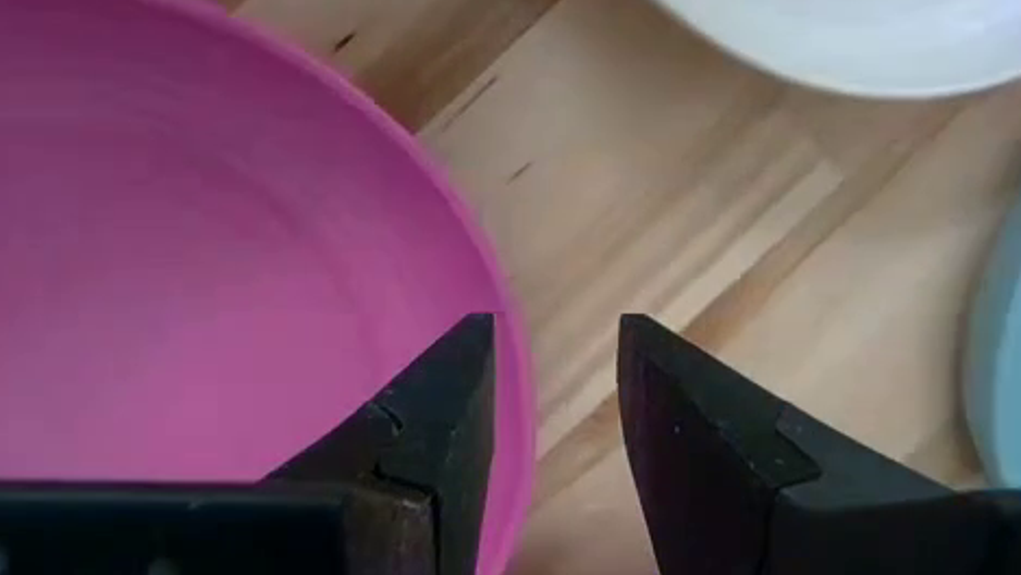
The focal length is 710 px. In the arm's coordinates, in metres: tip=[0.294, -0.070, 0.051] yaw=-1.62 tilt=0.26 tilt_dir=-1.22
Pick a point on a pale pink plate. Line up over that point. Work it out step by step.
Pale pink plate: pixel (144, 249)
Going straight down, the gripper lands at: (485, 247)
Gap right in the picture ≈ -0.075 m
Gap up in the picture ≈ 0.002 m
Picture right, in the arm's axes = (cos(yaw), sin(yaw)) = (cos(-1.62), sin(-1.62)) = (-0.049, -0.999)
Picture up, in the arm's axes = (-sin(yaw), cos(yaw)) = (0.999, -0.049)
Move = gap right × picture right + gap up × picture up = -0.075 × (-0.049, -0.999) + 0.002 × (0.999, -0.049) = (0.006, 0.075) m
Goal = tip + move = (0.294, -0.070) + (0.006, 0.075) = (0.300, 0.005) m
Length of the move = √(0.006² + 0.075²) = 0.075 m
Lined up before moving (within 0.02 m)? 0.075 ≥ 0.02, so no
